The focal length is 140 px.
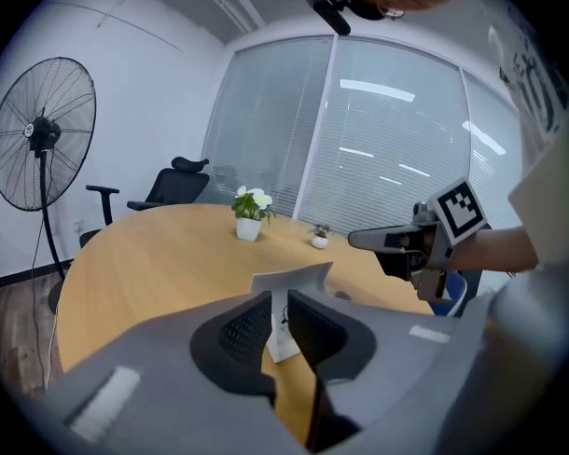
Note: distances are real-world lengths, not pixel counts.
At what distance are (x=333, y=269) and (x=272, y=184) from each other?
2.633ft

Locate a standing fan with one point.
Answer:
[40, 136]

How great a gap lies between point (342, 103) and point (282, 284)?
1.134m

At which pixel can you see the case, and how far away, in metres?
(285, 282), 0.216 metres

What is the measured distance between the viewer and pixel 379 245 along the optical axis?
171 millimetres

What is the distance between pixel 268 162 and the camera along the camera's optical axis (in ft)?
3.248

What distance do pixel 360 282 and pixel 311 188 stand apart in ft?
2.308

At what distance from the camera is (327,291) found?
27.3cm

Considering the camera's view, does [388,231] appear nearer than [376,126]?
Yes

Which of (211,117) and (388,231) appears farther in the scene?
(211,117)

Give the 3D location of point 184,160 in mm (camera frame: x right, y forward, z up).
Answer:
(-857, 978, 570)

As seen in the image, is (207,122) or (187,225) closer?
(187,225)

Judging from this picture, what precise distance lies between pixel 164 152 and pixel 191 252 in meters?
1.387

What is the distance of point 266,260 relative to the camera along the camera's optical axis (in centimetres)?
33.3

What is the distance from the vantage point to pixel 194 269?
0.225 m

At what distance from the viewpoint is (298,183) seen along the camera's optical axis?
0.938 metres

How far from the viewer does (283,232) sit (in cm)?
58.2

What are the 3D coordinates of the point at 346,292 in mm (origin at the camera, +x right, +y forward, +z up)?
(136, 281, -143)

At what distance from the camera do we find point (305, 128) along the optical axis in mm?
851
